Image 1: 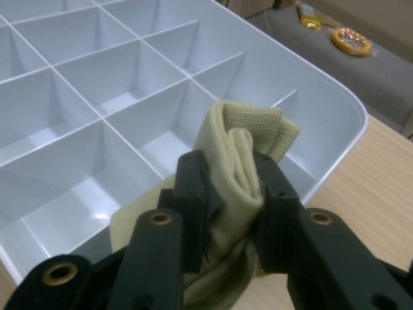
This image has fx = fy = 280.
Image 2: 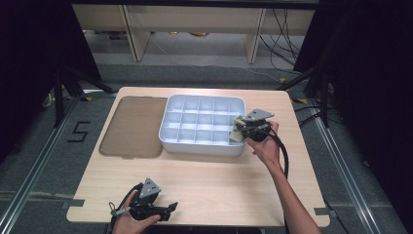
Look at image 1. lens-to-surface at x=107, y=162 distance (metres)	0.21
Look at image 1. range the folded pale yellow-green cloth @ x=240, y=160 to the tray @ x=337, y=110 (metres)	0.17
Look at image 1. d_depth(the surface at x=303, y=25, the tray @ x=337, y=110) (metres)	2.07
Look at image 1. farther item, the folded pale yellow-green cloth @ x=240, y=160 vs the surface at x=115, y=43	surface at x=115, y=43
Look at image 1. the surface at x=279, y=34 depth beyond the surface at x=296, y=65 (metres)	1.88
